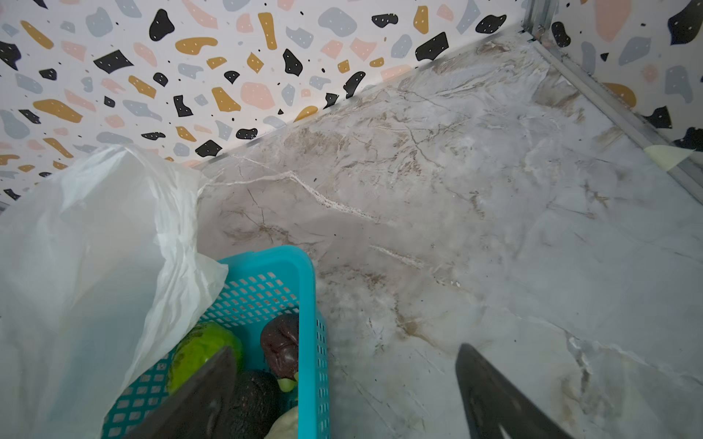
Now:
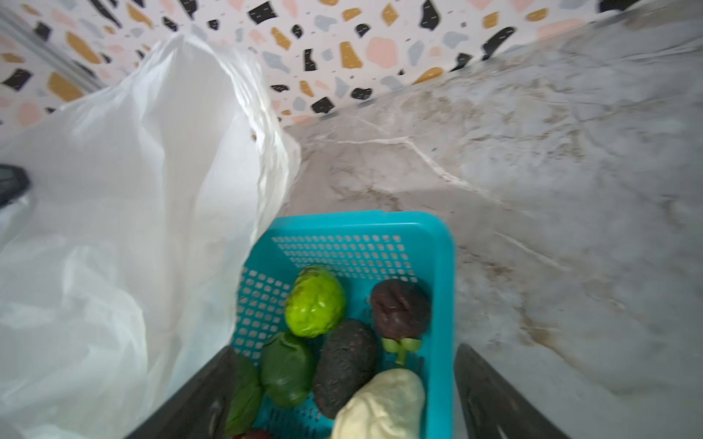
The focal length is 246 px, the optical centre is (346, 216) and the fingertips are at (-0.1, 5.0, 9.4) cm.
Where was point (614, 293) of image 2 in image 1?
[453, 276]
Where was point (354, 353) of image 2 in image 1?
[246, 407]
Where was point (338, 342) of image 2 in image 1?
[230, 401]
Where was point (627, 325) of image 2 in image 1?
[464, 299]
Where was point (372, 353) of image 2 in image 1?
[268, 400]
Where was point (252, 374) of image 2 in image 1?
out of view
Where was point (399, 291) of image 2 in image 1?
[285, 325]
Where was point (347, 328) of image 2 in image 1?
[239, 382]
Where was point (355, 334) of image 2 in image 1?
[247, 387]
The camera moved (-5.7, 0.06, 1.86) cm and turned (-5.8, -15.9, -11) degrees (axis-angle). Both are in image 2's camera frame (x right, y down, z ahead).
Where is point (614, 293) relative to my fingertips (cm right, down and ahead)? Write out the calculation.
Match in image 1: (453, 276)
Lens distortion: small
Corrected for the turn = (453, 276) rotated by (5.8, 15.9, 11) degrees = (529, 287)
Shift in x = 529 − 614 = -85 px
Pixels from centre = 529 − 346 = 183 px
Depth = (focal length × move right − pixels from centre × move ahead) / shift = (246 × (-5.7) − 183 × 1.86) / (-85) = (-1402.2 − 340.38) / (-85) = -1742.58 / (-85) = 20.5 cm
Right of the camera ≈ 22.5 cm
Down from the camera ≈ 6.0 cm
Offset = (right, down, depth) − fingertips = (22.5, 6.0, 20.5) − (-0.1, 5.0, 9.4) = (22.6, 1.0, 11.1) cm
Between the fingers? no
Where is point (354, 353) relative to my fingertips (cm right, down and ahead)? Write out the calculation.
Match in image 1: (246, 407)
Lens distortion: small
Corrected for the turn = (246, 407) rotated by (5.8, 15.9, 11) degrees = (296, 344)
Shift in x = 296 − 354 = -58 px
Pixels from centre = 296 − 346 = -50 px
Depth = (focal length × move right − pixels from centre × move ahead) / shift = (246 × (-5.7) − (-50) × 1.86) / (-58) = (-1402.2 − (-93)) / (-58) = -1309.2 / (-58) = 22.6 cm
Right of the camera ≈ 0.8 cm
Down from the camera ≈ 11.7 cm
Offset = (right, down, depth) − fingertips = (0.8, 11.7, 22.6) − (-0.1, 5.0, 9.4) = (0.9, 6.7, 13.2) cm
Between the fingers? no
